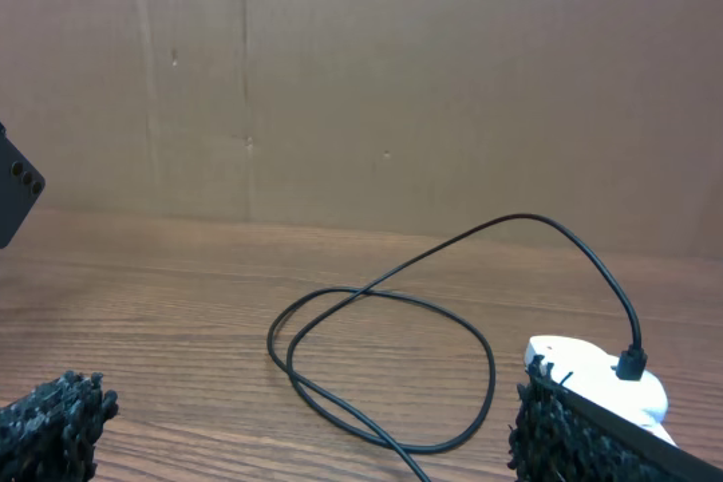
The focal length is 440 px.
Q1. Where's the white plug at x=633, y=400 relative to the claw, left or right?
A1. right

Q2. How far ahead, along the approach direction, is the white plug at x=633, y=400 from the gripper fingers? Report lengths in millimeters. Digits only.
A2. 135

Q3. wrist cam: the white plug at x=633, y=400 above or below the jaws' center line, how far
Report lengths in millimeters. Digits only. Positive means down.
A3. 136

